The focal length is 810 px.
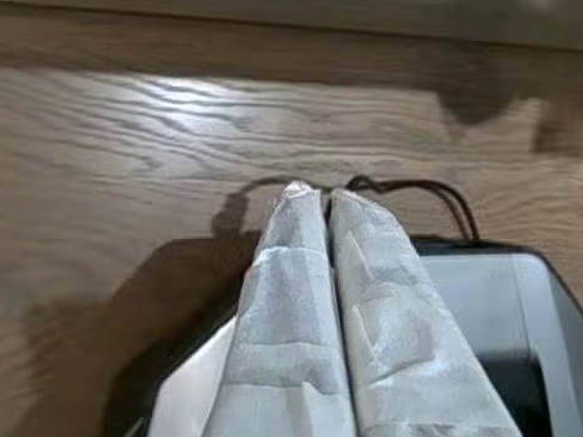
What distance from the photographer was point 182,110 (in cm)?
85.2

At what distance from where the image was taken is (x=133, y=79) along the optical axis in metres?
0.830

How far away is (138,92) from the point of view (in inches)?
32.81

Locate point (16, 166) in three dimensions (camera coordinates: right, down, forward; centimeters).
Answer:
(-27.8, -5.2, 80.0)

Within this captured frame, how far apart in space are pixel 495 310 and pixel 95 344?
1.366ft

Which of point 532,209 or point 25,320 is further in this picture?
point 532,209

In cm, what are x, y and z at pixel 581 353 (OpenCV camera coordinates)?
(27.0, 12.7, 76.1)

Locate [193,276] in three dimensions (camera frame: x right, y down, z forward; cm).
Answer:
(-10.9, 6.5, 87.7)

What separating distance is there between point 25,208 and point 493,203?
0.548 m

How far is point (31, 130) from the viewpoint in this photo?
80.1cm

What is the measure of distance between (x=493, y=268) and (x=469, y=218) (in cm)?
28.0

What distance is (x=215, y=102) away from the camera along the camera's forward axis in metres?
0.863

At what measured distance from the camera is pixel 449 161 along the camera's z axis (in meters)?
0.966

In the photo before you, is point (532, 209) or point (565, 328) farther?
point (532, 209)

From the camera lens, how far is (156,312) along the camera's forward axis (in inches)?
34.17

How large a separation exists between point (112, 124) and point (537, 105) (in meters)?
0.513

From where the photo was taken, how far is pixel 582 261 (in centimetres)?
105.1

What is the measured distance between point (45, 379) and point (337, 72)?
461mm

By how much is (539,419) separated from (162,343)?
395 mm

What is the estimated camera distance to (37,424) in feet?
2.752
